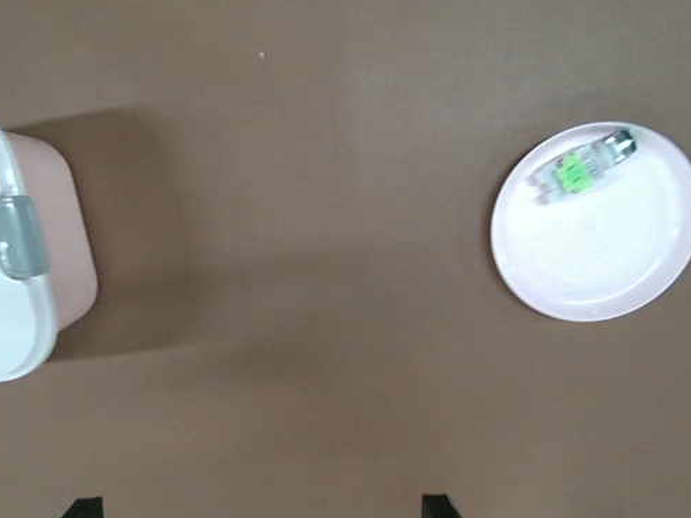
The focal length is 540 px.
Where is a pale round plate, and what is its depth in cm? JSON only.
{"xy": [584, 259], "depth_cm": 52.2}
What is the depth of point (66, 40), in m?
0.54
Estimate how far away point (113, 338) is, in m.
0.61
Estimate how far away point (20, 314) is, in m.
0.45
